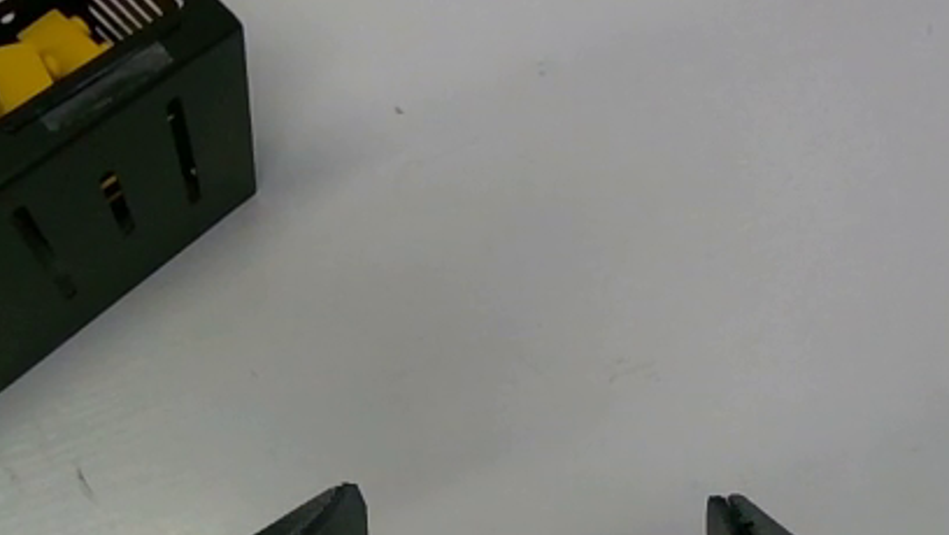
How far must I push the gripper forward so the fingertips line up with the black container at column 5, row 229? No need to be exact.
6 inches
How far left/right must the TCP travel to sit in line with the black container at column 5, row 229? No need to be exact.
left 7 inches
